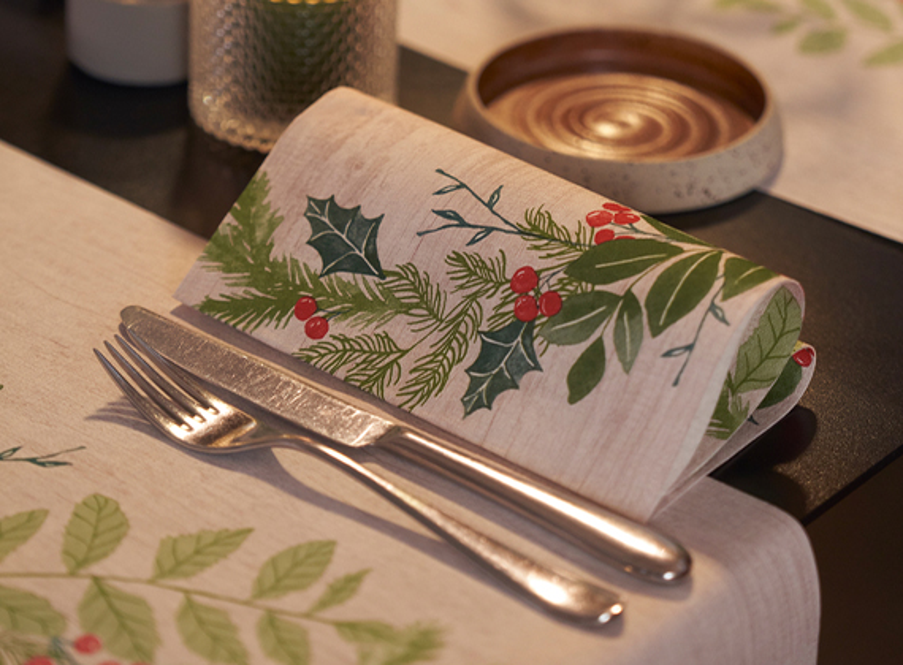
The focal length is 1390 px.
How far does the silver knife extend at its longest? Use a full sentence. Answer: The estimate for the length of the silver knife is 205 mm.
distance from the speckled ceramic bowl at (629, 114) to the silver fork at (246, 431)? Use a full sentence. Answer: The estimated distance from the silver fork at (246, 431) to the speckled ceramic bowl at (629, 114) is 288 mm.
Compute the real length of the speckled ceramic bowl. Use a full sentence. Answer: A ruler laid along the speckled ceramic bowl would read about 153 mm.
What length does the folded napkin have? Use a full sentence. Answer: End to end, the folded napkin spans about 205 mm.
In the real world, how long is the silver fork? Use a full sentence. Answer: From one end to the other, the silver fork is roughly 194 mm.
Checking: how far is the silver knife from my camera right now? Use a full sentence. Answer: Looking through the camera, the silver knife is about 459 mm away.
